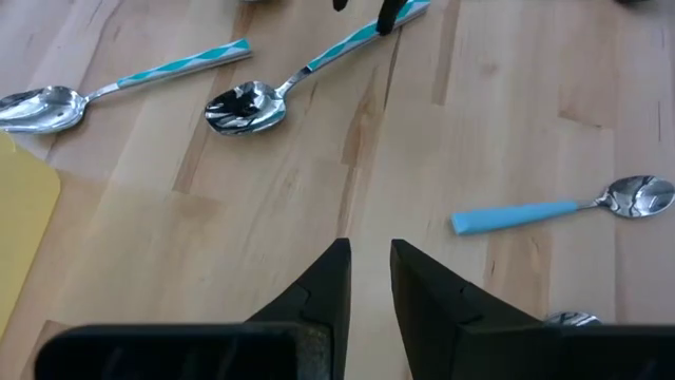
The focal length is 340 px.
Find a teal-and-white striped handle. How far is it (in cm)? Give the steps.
Location: (228, 53)
Endpoints: (122, 88), (249, 46)
Size in the image = √((249 - 122)² + (88 - 46)²) = 134 px
True size ≈ 9.7 cm
Distance = focal length · true size / size in the image = 340 · 9.7 / 134 = 24.6 cm
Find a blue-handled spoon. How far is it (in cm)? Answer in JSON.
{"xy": [245, 111], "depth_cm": 23.2}
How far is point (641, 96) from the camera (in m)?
0.267
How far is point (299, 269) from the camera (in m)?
0.220
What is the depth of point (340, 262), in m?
0.086
